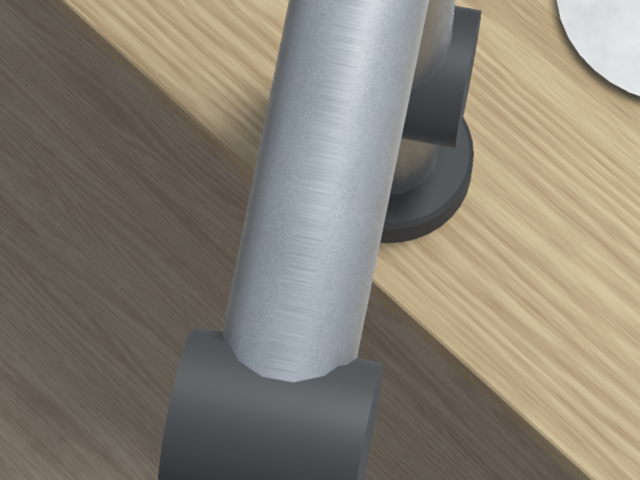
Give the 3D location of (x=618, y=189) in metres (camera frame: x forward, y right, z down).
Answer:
(2.188, 0.251, -0.042)

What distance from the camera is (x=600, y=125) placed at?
221.3 cm

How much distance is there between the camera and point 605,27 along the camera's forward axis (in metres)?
2.244

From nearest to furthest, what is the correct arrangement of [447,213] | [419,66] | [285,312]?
[285,312], [419,66], [447,213]

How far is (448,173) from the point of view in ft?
7.067

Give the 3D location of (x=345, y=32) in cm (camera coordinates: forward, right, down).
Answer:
(154.8, 1.5, -12.3)

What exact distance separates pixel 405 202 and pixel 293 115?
59.5 cm

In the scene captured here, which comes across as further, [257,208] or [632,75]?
[632,75]

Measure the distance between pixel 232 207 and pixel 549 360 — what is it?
0.805 metres

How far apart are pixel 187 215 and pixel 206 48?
2.090 ft

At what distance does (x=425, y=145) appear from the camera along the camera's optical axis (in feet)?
6.838

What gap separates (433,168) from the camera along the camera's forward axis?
2152mm

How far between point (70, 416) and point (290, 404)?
124.8 cm

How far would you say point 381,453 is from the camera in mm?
2748

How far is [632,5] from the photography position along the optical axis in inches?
88.86

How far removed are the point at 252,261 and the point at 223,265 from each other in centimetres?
127.4

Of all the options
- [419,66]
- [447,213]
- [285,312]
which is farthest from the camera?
[447,213]

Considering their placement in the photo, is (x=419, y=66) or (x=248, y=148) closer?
(x=419, y=66)

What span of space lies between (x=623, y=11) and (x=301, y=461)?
2.741 ft

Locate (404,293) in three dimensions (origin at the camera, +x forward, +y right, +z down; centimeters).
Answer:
(214.7, 7.0, 4.4)

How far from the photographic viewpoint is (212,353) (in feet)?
5.127

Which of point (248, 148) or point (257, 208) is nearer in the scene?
point (257, 208)

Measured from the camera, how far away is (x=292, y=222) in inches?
61.03
